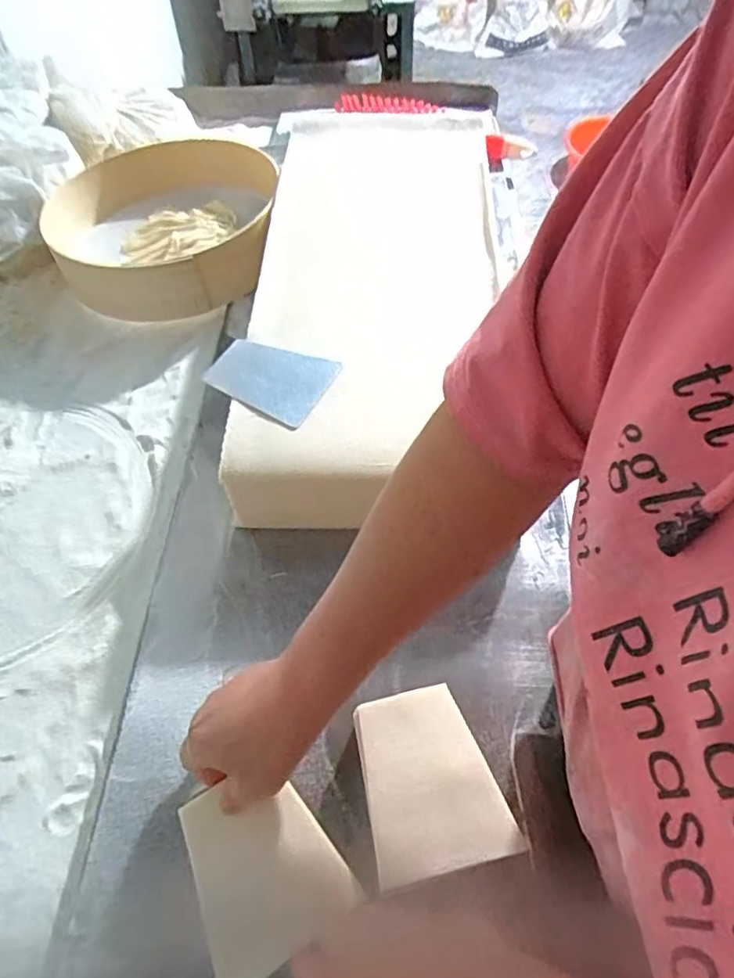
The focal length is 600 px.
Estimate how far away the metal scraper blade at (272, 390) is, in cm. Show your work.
Edges: (223, 351), (320, 400)
True size ≈ 9.7 cm
Size in pixels = √((320 - 223)² + (400 - 351)²) = 109 px
Distance = focal length · true size / size in pixels = 600 · 9.7 / 109 = 53.4 cm
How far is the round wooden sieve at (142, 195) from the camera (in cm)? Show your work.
Edges: (39, 226), (269, 226)
True size ≈ 29.7 cm
Size in pixels = 269 - 39 = 230 px
Distance = focal length · true size / size in pixels = 600 · 29.7 / 230 = 77.5 cm
